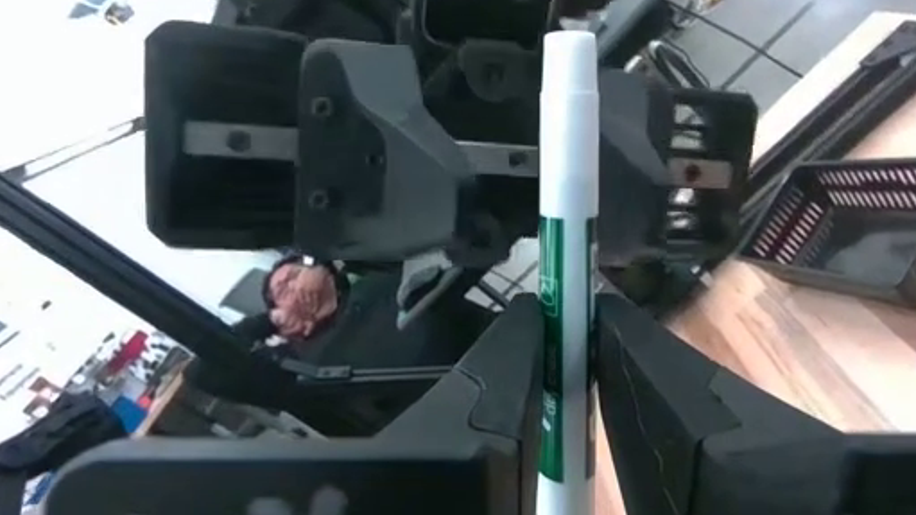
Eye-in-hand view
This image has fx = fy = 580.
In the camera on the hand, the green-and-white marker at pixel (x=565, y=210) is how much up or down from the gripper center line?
Up 2.2 cm.
